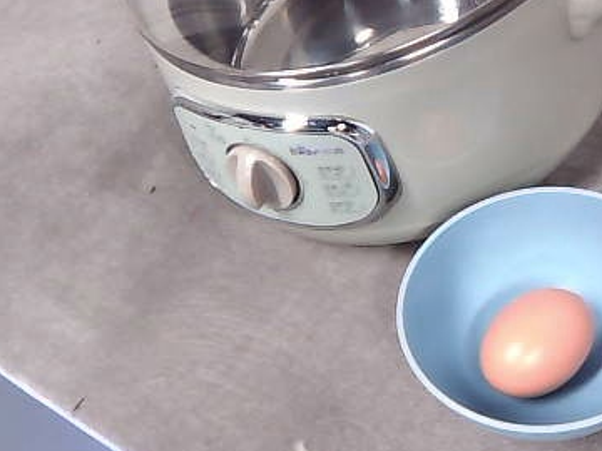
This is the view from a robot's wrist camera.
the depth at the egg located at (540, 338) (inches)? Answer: 13.1
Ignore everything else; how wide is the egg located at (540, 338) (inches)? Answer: 2.2
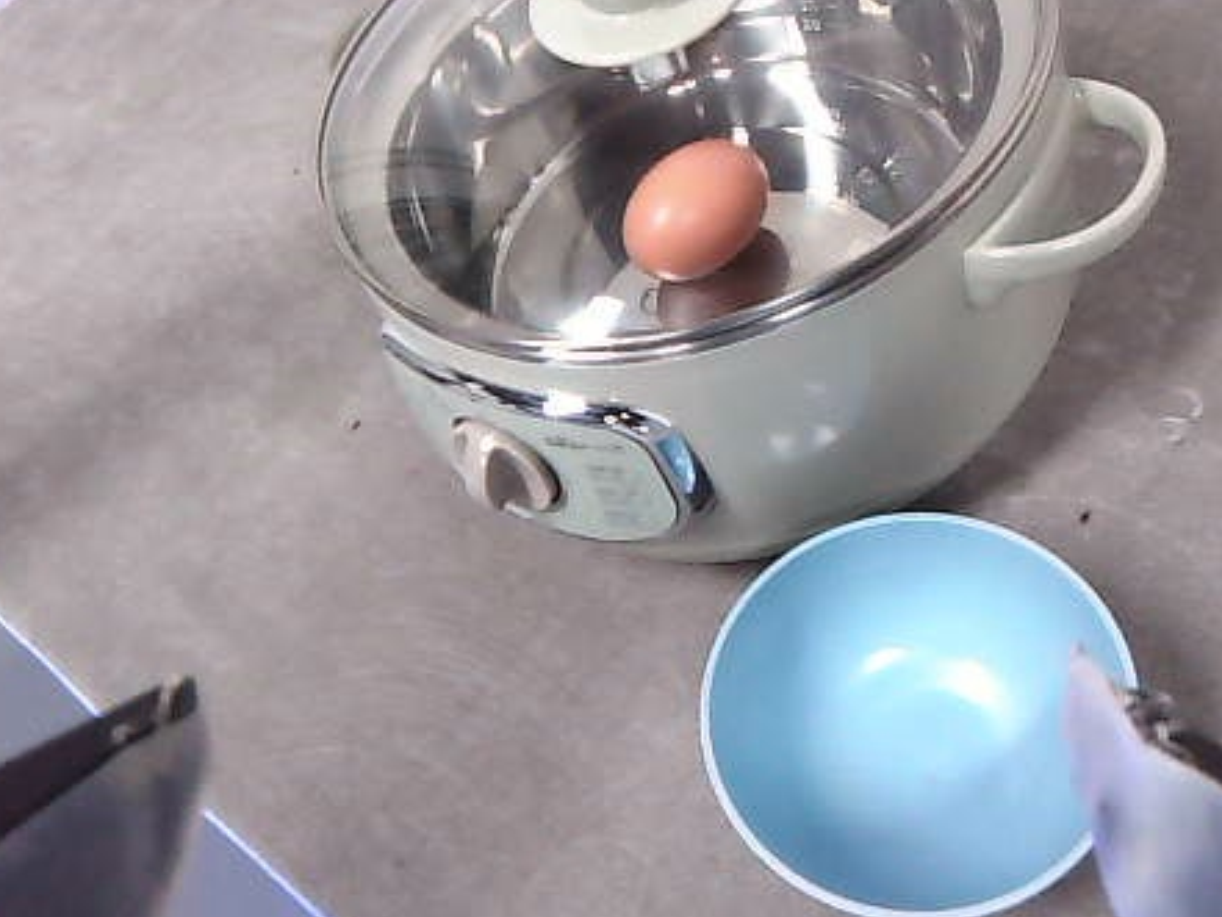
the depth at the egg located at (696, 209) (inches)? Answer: 17.0
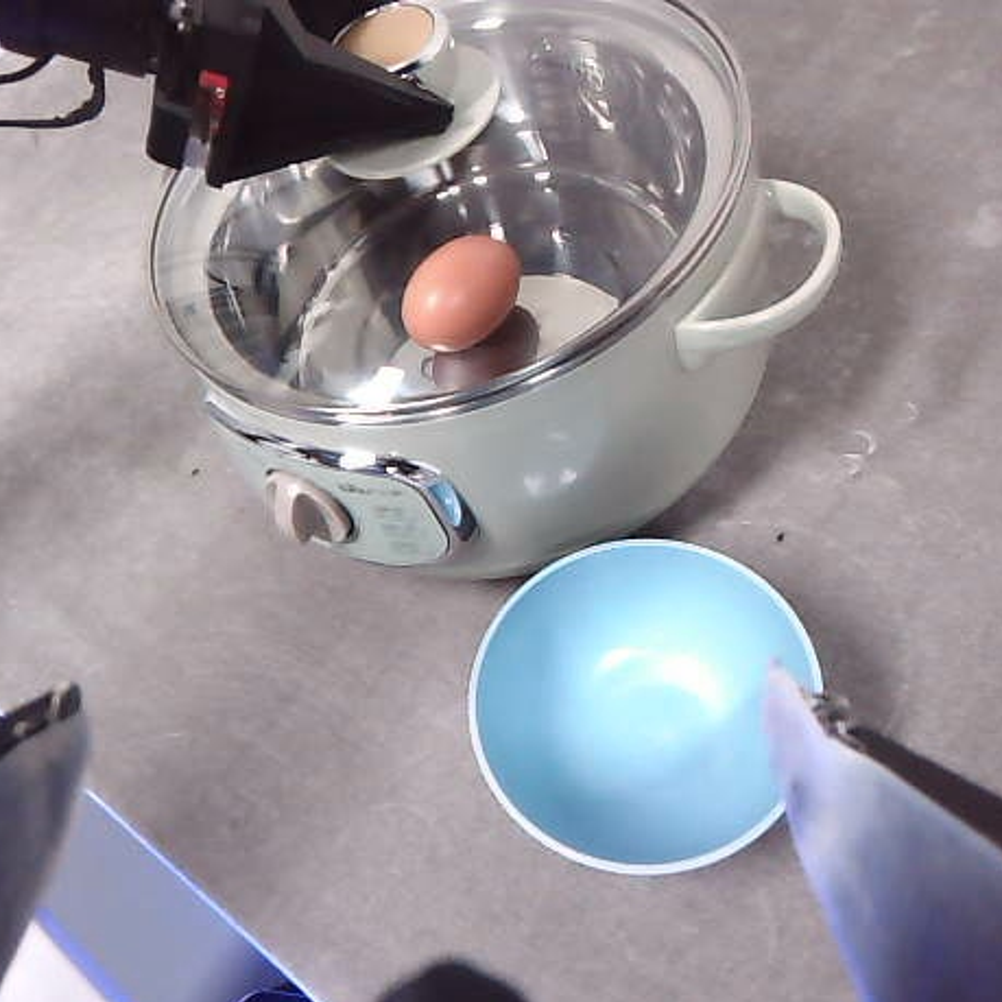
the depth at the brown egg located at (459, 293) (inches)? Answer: 16.5
